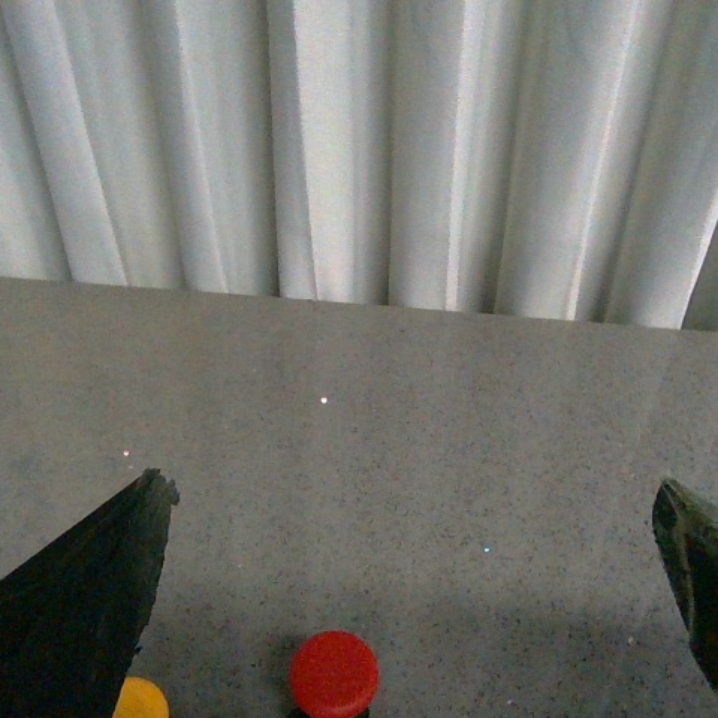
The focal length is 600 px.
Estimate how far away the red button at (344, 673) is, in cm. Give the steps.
True span ≈ 3.6 cm
Edges: (289, 673), (379, 673)
Apparent span = 379 - 289 = 90 px
Depth = focal length · true span / apparent span = 600 · 3.6 / 90 = 24.0 cm
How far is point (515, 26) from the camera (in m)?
0.56
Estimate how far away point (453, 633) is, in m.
0.34
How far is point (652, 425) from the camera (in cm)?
51.2
